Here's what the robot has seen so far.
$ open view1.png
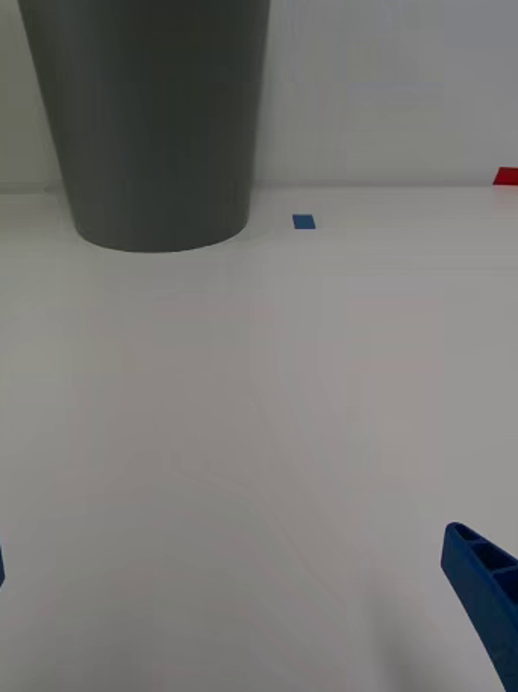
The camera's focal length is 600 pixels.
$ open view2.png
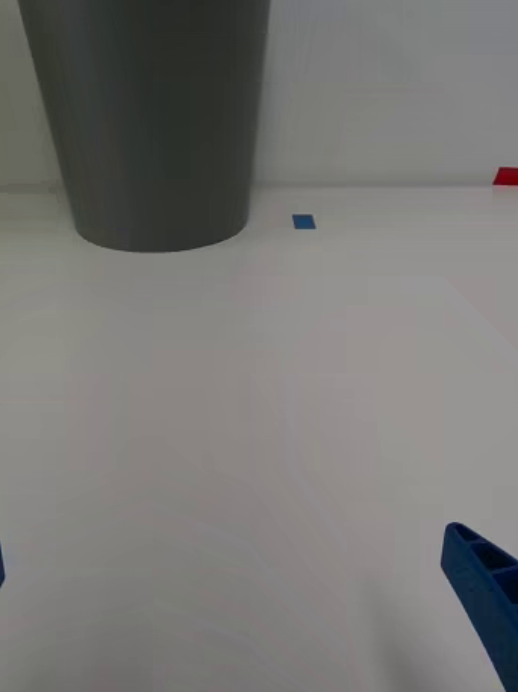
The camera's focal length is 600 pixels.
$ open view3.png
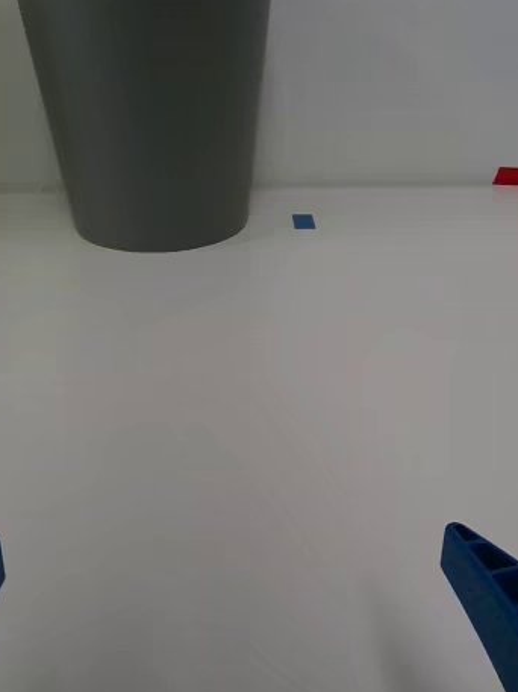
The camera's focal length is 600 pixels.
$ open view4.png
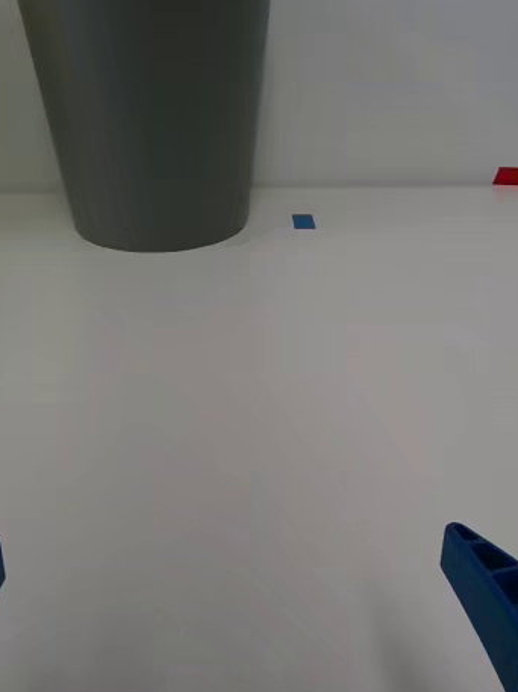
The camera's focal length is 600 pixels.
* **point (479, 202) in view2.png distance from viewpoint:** 0.604 metres.
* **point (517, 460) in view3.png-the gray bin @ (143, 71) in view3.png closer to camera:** Point (517, 460) in view3.png.
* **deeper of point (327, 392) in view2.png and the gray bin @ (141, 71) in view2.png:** The gray bin @ (141, 71) in view2.png.
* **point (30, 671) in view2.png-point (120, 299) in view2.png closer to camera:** Point (30, 671) in view2.png.
